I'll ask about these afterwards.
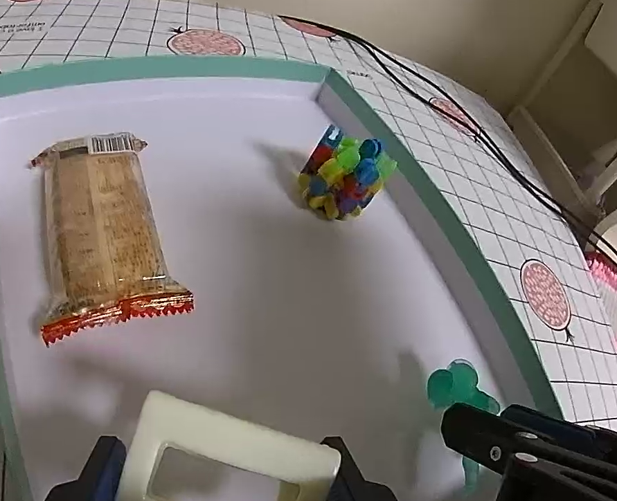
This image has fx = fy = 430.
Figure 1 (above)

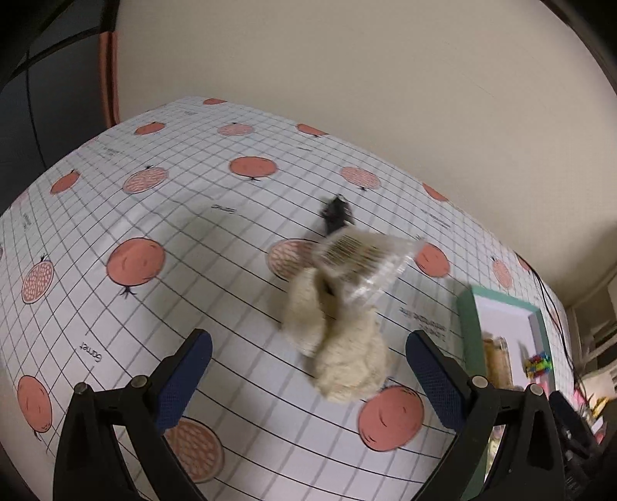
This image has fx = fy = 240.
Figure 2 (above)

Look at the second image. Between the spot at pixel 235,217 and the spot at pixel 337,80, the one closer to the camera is the spot at pixel 235,217.
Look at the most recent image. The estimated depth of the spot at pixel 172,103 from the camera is 0.453 metres.
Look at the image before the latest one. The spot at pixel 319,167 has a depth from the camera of 0.218 metres.
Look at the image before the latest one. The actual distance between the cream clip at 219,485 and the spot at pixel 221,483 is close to 0.001 metres.
